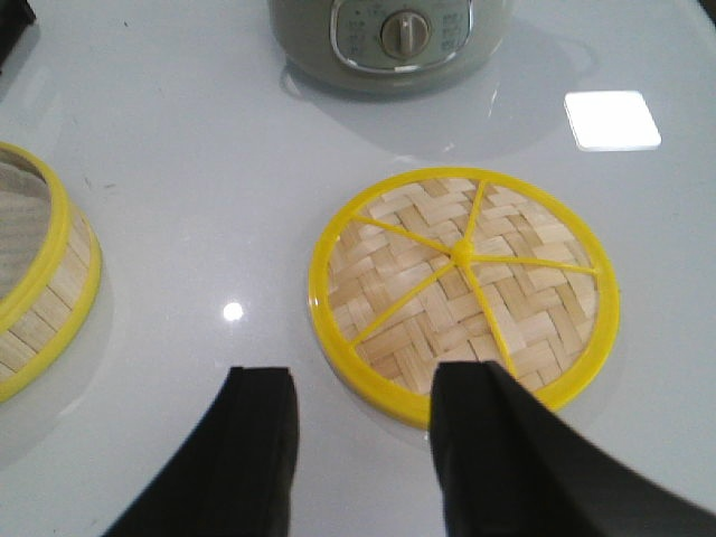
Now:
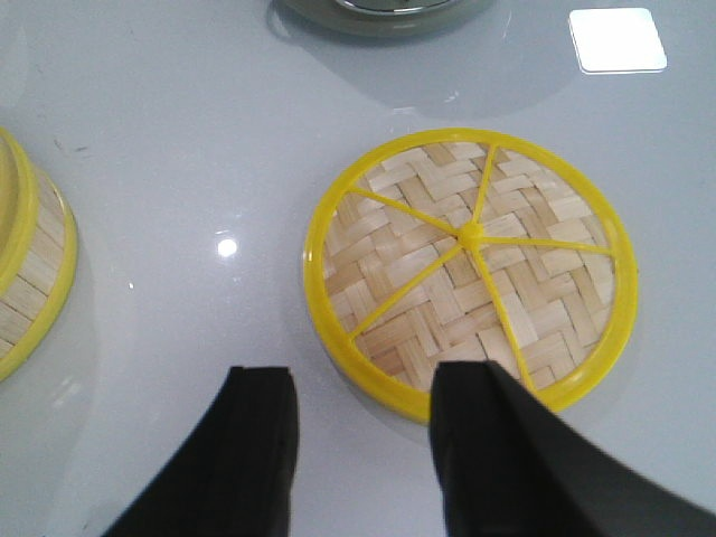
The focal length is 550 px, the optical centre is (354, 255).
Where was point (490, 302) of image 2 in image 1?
[481, 312]
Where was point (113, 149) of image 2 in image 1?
[138, 186]
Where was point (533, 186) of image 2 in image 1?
[519, 214]
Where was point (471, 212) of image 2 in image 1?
[463, 234]
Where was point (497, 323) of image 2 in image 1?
[487, 331]
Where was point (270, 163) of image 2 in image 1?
[279, 198]
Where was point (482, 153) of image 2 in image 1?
[473, 187]
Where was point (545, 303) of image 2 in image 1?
[532, 314]
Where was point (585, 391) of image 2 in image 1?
[573, 395]
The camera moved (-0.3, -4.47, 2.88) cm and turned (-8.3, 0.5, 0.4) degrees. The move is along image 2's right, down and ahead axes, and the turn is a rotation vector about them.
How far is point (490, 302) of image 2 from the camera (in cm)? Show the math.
In image 1: (481, 312)
Lens distortion: small
With the camera's turn undone = (481, 312) rotated by (8.3, -0.5, -0.4) degrees = (476, 231)
Disparity in y = 231 - 302 = -71 px
Pixels from centre = 231 - 255 = -24 px
Depth = (focal length * move down - pixels from centre * move ahead) / disparity = (550 * (-4.47) - (-24) * 2.88) / (-71) = (-2458.5 - (-69.12)) / (-71) = -2389.38 / (-71) = 33.7 cm
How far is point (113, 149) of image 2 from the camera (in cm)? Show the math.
In image 1: (138, 186)
Lens distortion: small
With the camera's turn undone = (138, 186) rotated by (8.3, -0.5, -0.4) degrees = (125, 104)
Disparity in y = 104 - 149 = -45 px
Pixels from centre = 104 - 255 = -151 px
Depth = (focal length * move down - pixels from centre * move ahead) / disparity = (550 * (-4.47) - (-151) * 2.88) / (-45) = (-2458.5 - (-434.88)) / (-45) = -2023.62 / (-45) = 45.0 cm
